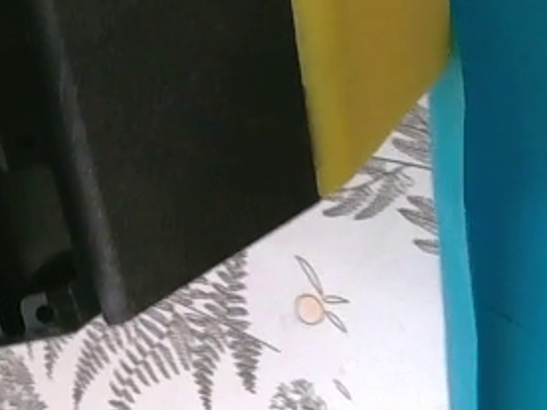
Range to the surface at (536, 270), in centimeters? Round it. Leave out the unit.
16

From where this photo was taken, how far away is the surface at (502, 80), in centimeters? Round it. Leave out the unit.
16

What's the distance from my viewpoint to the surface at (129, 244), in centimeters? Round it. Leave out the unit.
9

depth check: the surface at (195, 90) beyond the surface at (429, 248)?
no

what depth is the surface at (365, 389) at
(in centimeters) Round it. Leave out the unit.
19

